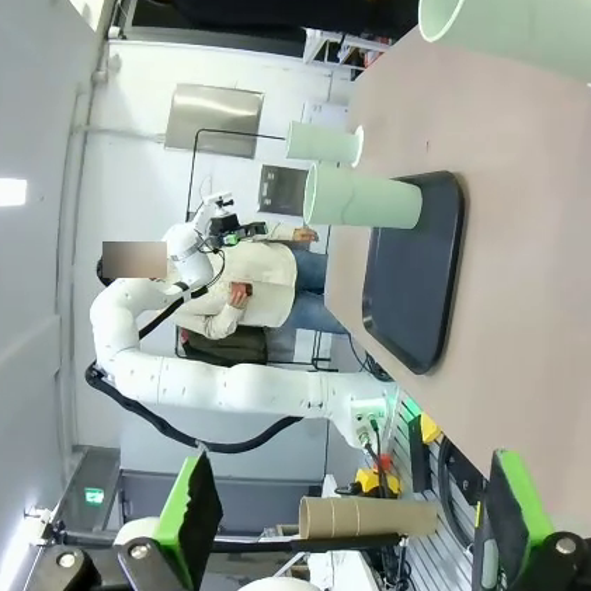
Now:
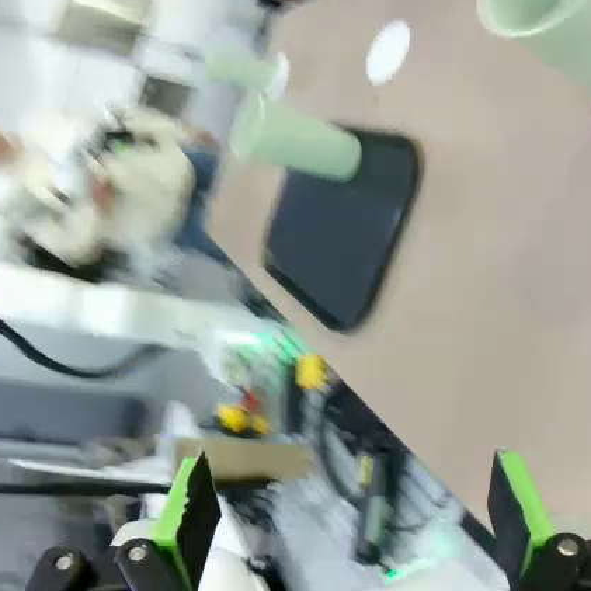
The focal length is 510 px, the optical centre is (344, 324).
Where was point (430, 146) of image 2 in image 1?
[470, 174]
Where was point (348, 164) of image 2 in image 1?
[415, 212]
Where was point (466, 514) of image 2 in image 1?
hidden
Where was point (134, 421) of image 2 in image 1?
hidden
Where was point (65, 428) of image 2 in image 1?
[237, 515]
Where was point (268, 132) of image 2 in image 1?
[324, 196]
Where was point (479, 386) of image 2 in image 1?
[535, 401]
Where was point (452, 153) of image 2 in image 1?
[487, 175]
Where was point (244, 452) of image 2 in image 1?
[366, 508]
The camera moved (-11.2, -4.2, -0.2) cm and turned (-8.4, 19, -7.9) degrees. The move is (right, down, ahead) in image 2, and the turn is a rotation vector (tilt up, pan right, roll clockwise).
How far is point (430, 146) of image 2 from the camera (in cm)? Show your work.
Same point in image 1: (470, 174)
Lens distortion: too large to triangulate
Estimated depth ≈ 56.0 cm
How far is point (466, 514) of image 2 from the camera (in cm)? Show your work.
Same point in image 1: hidden, so can't triangulate
Estimated depth ≈ 59.7 cm
